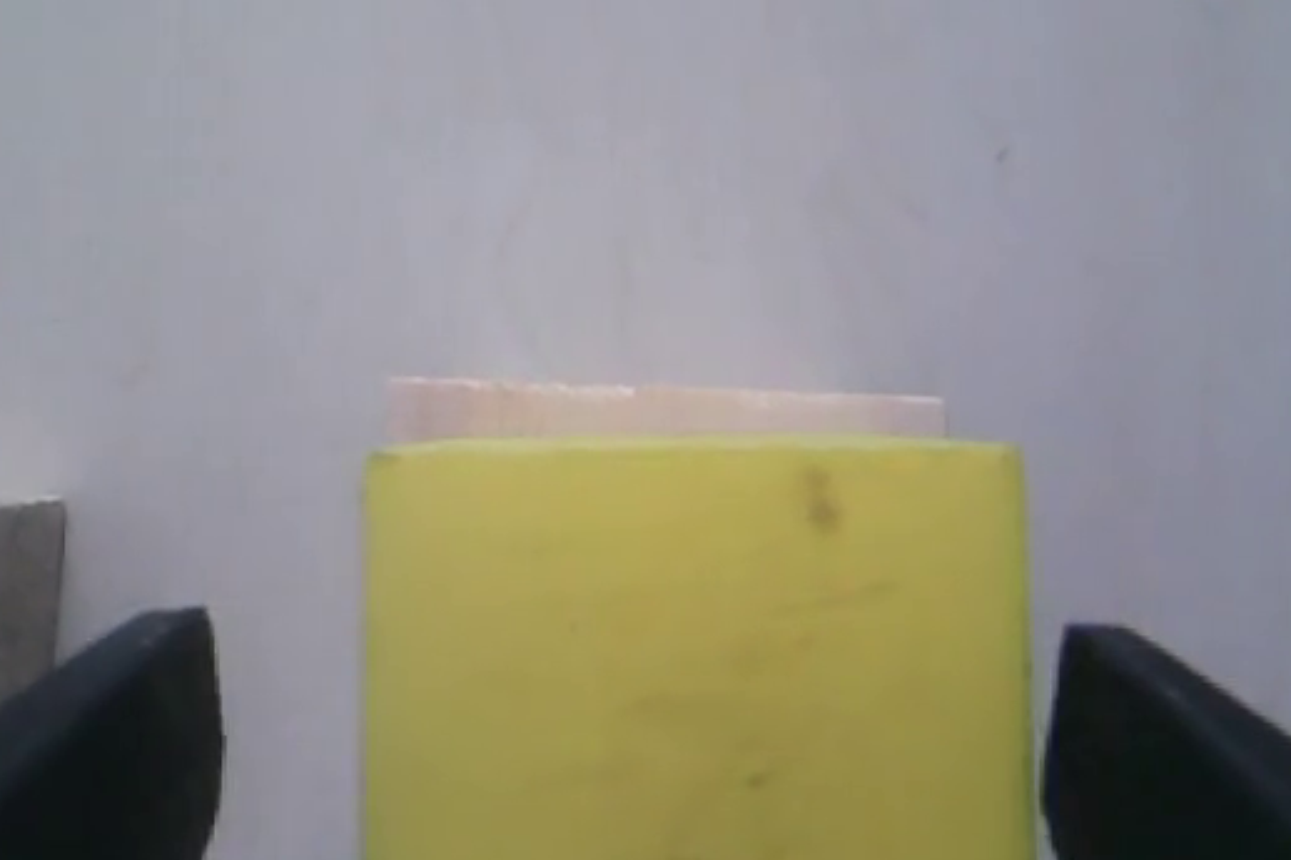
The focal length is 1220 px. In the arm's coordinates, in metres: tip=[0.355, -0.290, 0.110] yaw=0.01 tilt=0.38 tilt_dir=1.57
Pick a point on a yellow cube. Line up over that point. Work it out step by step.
Yellow cube: pixel (691, 739)
Spot straight below the gripper: (652, 707)
Offset right in the picture ≈ 0.003 m
Offset up in the picture ≈ 0.001 m
Picture right, in the arm's axes = (cos(yaw), sin(yaw)) = (cos(0.01), sin(0.01)) = (1.000, 0.010)
Picture up, in the arm's axes = (-sin(yaw), cos(yaw)) = (-0.010, 1.000)
Move = offset right * picture right + offset up * picture up = 0.003 * (1.000, 0.010) + 0.001 * (-0.010, 1.000) = (0.003, 0.001) m
New position = tip + move = (0.355, -0.290) + (0.003, 0.001) = (0.358, -0.289) m
Length of the move = sqrt(0.003^2 + 0.001^2) = 0.003 m
Lined up to begin with (within 0.02 m)? 0.003 < 0.02, so yes
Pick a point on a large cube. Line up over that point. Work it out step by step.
Large cube: pixel (666, 407)
Spot straight below the gripper: (652, 707)
Offset right in the picture ≈ 0.003 m
Offset up in the picture ≈ 0.030 m
Picture right, in the arm's axes = (cos(yaw), sin(yaw)) = (cos(0.01), sin(0.01)) = (1.000, 0.010)
Picture up, in the arm's axes = (-sin(yaw), cos(yaw)) = (-0.010, 1.000)
Move = offset right * picture right + offset up * picture up = 0.003 * (1.000, 0.010) + 0.030 * (-0.010, 1.000) = (0.003, 0.030) m
New position = tip + move = (0.355, -0.290) + (0.003, 0.030) = (0.358, -0.260) m
Length of the move = sqrt(0.003^2 + 0.030^2) = 0.030 m
Lined up to begin with (within 0.02 m)? 0.030 >= 0.02, so no
